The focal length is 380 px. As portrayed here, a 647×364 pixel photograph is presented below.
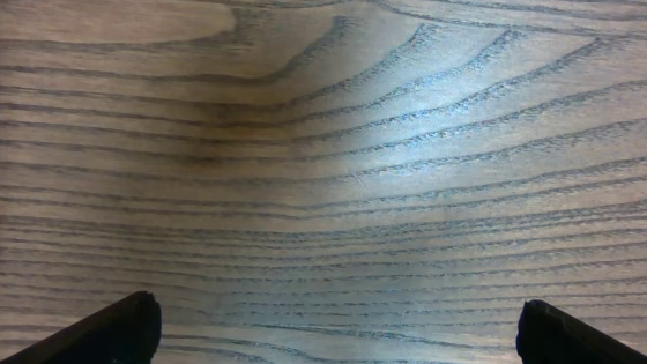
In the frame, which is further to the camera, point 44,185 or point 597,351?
point 44,185

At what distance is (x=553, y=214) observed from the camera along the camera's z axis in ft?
0.47

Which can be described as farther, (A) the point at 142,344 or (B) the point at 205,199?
(B) the point at 205,199

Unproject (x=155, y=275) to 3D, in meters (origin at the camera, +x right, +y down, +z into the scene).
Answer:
(-0.066, 0.037, 0.151)

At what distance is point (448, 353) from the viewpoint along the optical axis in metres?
0.15

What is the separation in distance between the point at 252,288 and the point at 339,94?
83 millimetres

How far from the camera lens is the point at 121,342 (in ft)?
0.27

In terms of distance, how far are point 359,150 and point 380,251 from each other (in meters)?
0.04

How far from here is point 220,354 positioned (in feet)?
0.51

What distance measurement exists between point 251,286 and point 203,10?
4.09 inches

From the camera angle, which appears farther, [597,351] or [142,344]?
[142,344]

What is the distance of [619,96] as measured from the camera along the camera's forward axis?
0.440 feet

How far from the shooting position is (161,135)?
0.14 m

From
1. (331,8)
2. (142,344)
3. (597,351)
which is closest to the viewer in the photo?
(597,351)

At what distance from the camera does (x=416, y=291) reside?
14.9cm

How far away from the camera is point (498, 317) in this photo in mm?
150

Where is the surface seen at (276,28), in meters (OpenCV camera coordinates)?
(-0.017, -0.055, 0.134)

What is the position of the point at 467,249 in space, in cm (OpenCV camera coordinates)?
(5.7, 2.6, 14.5)

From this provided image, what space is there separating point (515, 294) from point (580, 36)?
0.332 feet

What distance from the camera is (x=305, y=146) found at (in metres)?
0.14

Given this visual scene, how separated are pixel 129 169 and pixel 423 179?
111 mm

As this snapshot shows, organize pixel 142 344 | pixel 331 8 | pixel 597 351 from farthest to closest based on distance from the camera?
pixel 331 8
pixel 142 344
pixel 597 351

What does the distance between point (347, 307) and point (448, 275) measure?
1.68 inches
